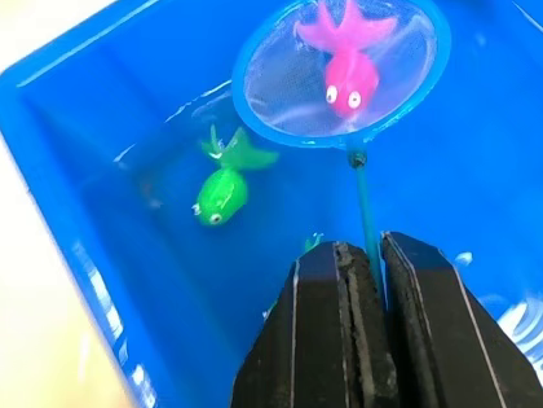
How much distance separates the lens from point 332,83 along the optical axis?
0.155 m

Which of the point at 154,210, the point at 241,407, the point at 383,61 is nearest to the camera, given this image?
the point at 241,407

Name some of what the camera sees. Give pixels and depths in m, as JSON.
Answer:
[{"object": "pink fish", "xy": [345, 68], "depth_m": 0.155}]

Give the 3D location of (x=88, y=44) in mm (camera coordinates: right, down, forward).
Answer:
(-62, -54, 178)

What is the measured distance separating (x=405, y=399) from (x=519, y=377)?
14 millimetres

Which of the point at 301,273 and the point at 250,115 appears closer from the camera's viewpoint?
the point at 301,273

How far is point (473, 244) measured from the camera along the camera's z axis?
0.581ft

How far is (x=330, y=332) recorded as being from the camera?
0.064 metres

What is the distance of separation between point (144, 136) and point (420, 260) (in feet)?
0.542

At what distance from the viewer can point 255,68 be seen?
0.170 meters

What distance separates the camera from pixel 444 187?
187mm

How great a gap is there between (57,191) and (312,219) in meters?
0.088

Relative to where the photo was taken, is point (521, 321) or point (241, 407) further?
point (521, 321)

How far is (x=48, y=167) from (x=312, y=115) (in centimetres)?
8.2

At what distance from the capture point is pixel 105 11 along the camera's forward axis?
0.588 ft

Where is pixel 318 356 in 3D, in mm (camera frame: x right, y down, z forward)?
(6, 19, 61)

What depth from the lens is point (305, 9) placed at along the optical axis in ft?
0.559

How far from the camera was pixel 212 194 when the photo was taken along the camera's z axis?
0.200m
